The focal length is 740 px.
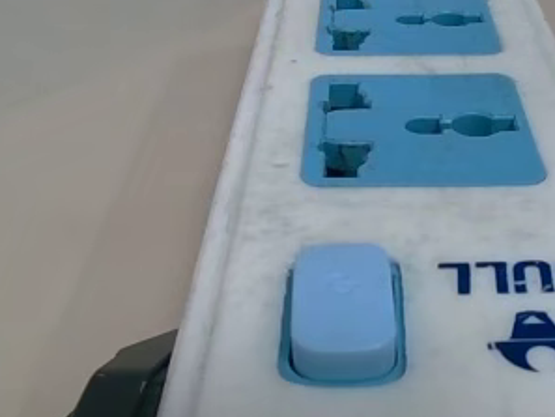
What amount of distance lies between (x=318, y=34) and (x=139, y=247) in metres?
0.055

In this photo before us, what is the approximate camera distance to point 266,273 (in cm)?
8.4

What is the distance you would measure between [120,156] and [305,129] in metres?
0.081

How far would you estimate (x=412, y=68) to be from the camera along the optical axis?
5.07 inches

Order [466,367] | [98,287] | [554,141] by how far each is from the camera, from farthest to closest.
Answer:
[98,287], [554,141], [466,367]

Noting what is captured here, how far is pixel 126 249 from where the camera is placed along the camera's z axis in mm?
151

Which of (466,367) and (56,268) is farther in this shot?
(56,268)

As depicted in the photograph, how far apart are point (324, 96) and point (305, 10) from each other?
0.040m

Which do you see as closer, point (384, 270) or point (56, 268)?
point (384, 270)

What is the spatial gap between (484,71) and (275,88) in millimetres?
35

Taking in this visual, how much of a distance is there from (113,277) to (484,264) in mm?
83

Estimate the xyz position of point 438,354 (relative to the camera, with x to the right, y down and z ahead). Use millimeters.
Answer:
(16, 15, 72)

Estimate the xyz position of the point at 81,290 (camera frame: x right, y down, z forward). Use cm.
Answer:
(-3.7, 1.6, 14.1)

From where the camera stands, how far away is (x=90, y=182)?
174 mm

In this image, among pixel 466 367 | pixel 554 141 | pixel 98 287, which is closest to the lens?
pixel 466 367

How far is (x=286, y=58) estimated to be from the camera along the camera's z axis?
0.137m

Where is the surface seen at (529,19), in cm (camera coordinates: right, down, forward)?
(4.9, -3.7, 14.4)

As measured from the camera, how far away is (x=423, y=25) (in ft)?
0.474

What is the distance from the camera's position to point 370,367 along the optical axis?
0.070 meters

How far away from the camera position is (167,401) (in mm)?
72

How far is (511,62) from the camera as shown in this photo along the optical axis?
128 mm

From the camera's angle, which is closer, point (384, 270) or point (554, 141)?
point (384, 270)

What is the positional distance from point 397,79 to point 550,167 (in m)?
0.035
